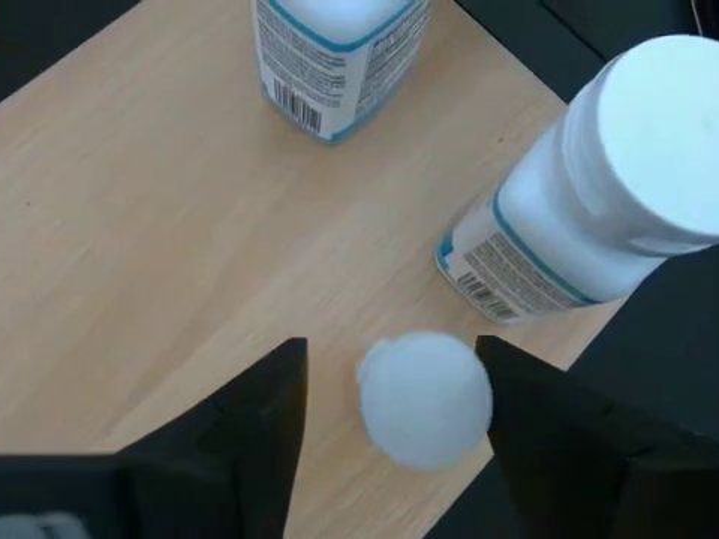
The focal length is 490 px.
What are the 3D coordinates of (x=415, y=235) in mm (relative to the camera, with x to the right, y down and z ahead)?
(19, -11, 164)

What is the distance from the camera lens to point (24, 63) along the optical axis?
0.311 metres

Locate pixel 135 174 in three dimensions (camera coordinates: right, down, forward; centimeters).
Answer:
(-7.5, -3.2, 15.8)

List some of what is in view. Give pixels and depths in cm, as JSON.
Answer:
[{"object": "small round white bottle cap", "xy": [424, 396], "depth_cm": 8.9}]

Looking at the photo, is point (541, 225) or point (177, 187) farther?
point (177, 187)

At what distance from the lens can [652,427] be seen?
66 millimetres

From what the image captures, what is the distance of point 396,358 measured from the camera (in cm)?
9.2

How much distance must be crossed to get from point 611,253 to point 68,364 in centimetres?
15.0

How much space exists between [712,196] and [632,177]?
1.4 cm

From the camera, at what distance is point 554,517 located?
0.244ft

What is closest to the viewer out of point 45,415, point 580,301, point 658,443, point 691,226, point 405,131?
point 658,443

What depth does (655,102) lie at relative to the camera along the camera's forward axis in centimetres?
8.7

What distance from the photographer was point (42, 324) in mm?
145

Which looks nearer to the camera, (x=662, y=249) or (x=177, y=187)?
(x=662, y=249)

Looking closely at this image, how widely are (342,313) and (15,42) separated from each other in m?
0.322

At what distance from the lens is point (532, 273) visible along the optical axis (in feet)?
0.375

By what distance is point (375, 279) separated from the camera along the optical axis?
160mm

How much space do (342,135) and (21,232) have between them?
4.25 inches
